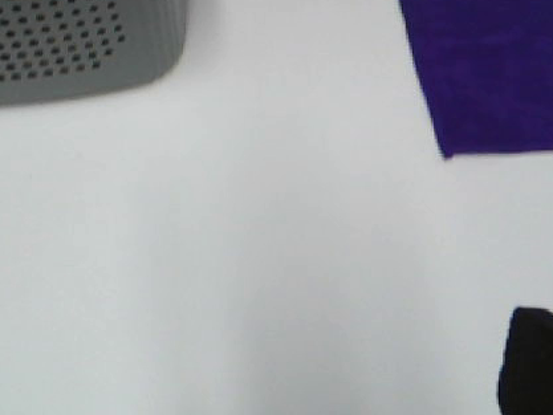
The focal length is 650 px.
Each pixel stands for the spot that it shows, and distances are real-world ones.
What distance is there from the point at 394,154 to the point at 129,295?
189 mm

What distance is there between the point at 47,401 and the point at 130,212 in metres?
0.12

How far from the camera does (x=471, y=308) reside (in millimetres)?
381

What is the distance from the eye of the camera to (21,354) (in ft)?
1.20

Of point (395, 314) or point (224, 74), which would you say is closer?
point (395, 314)

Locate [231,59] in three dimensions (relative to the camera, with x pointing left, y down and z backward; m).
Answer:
(0.032, -0.106, -0.462)

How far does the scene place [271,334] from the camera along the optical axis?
0.37 meters

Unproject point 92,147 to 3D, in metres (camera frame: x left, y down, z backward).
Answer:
(0.122, -0.040, -0.427)

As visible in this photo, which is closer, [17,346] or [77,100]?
[17,346]

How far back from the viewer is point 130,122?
437mm

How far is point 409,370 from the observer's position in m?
0.36

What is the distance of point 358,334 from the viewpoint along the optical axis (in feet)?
1.22

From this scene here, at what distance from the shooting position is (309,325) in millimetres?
374

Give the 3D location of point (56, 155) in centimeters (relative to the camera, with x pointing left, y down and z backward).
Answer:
(14.5, -3.4, -42.4)

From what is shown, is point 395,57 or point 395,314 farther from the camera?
point 395,57

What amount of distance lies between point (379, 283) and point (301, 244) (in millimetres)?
51

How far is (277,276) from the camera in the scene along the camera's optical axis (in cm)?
38.7

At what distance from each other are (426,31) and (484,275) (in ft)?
0.61

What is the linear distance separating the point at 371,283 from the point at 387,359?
0.04 meters

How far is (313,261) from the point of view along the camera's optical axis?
15.41 inches
